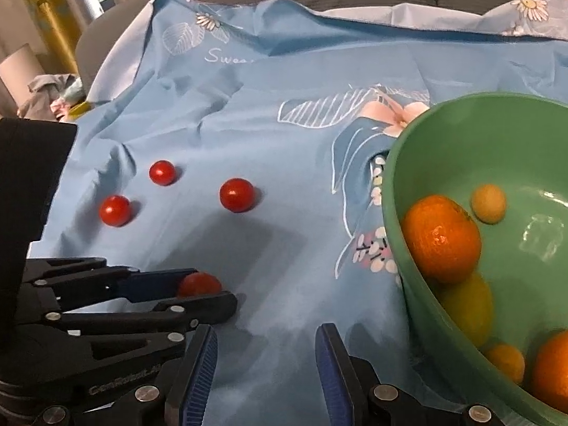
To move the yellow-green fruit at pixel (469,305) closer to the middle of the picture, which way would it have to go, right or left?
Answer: left
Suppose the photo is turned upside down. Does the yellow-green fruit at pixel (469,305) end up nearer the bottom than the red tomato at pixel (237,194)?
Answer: no
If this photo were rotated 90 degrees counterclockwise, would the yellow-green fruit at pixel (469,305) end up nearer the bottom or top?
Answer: top
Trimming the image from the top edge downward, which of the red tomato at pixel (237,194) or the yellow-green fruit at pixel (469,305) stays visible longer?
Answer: the yellow-green fruit
